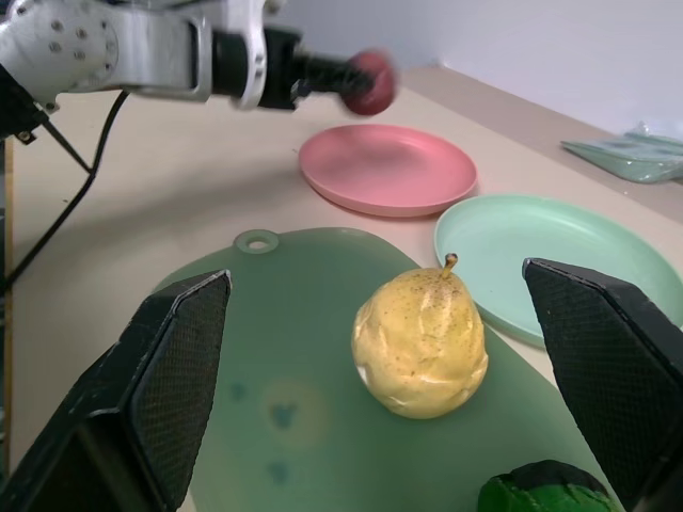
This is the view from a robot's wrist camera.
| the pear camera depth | 201 millimeters. |
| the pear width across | 67 millimeters. |
